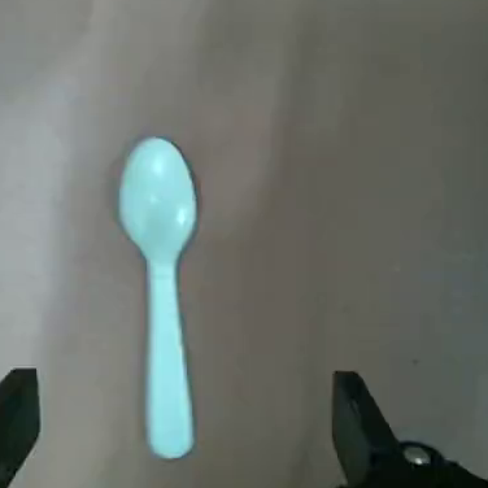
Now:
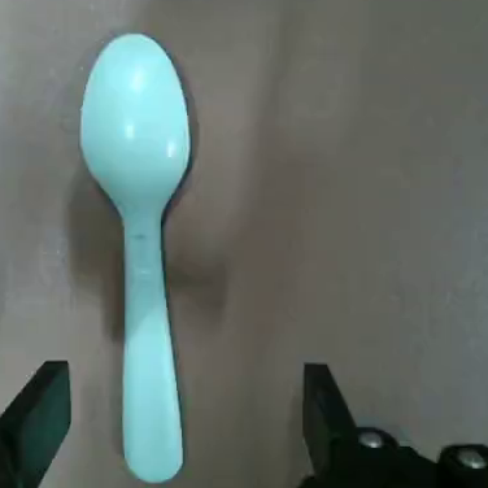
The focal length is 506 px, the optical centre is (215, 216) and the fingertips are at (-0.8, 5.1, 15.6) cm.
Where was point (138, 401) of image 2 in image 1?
[157, 397]
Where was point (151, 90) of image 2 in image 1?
[169, 175]
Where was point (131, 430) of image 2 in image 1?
[152, 417]
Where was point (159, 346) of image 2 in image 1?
[175, 357]
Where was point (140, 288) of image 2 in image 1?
[160, 314]
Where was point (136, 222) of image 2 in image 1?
[157, 266]
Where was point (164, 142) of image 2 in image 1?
[176, 208]
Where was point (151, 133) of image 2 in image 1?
[169, 204]
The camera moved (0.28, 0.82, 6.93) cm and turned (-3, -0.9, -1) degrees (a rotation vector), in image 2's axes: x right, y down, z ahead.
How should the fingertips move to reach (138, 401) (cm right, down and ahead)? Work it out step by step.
Same point in image 1: (157, 397)
Lens distortion: small
Without the rotation = (157, 397) rotated by (3, 0.9, 1) degrees = (163, 366)
Shift in y = 366 - 401 = -35 px
Pixels from centre = 366 - 216 = 150 px
Depth = (focal length * move down - pixels from centre * move ahead) / shift = (506 * 0.82 - 150 * 6.93) / (-35) = (414.92 - 1039.5) / (-35) = -624.58 / (-35) = 17.8 cm
Right of the camera = (x - centre x) * depth / focal length = (138 - 215) * 17.8 / 506 = -2.7 cm
Down from the camera = (y - centre y) * depth / focal length = (401 - 216) * 17.8 / 506 = 6.5 cm
From the fingertips = (right, down, depth) - fingertips = (-2.7, 6.5, 17.8) - (-0.8, 5.1, 15.6) = (-1.9, 1.4, 2.2) cm
Would the fingertips close on that exact spot? no
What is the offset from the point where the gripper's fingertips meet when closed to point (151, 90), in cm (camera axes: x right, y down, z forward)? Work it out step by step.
Same point in image 1: (169, 175)
Lens distortion: small
Without the rotation = (169, 175) rotated by (3, 0.9, 1) degrees = (178, 148)
Shift in y = 148 - 90 = 58 px
Pixels from centre = 148 - 216 = -68 px
Depth = (focal length * move down - pixels from centre * move ahead) / shift = (506 * 0.82 - (-68) * 6.93) / 58 = (414.92 - (-471.24)) / 58 = 886.16 / 58 = 15.3 cm
Right of the camera = (x - centre x) * depth / focal length = (151 - 215) * 15.3 / 506 = -1.9 cm
Down from the camera = (y - centre y) * depth / focal length = (90 - 216) * 15.3 / 506 = -3.8 cm
From the fingertips = (right, down, depth) - fingertips = (-1.9, -3.8, 15.3) - (-0.8, 5.1, 15.6) = (-1.1, -8.9, -0.3) cm
Would the fingertips close on that exact spot? no
